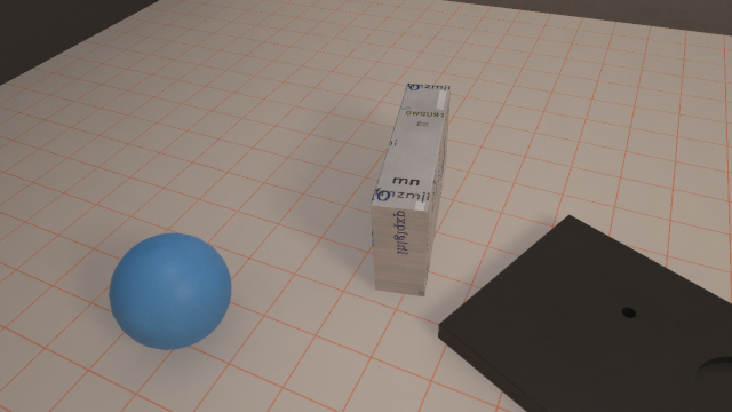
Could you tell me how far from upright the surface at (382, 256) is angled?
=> 0 degrees
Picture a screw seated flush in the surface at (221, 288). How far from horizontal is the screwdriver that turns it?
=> 11 degrees
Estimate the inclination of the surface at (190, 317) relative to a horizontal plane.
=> 77 degrees
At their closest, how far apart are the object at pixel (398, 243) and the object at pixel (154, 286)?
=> 7.3 cm
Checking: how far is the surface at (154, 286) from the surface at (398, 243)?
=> 11.4 cm
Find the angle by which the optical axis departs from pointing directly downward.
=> 48 degrees
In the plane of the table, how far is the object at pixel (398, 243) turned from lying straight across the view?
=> 78 degrees
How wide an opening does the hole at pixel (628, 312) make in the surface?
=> 0.7 cm
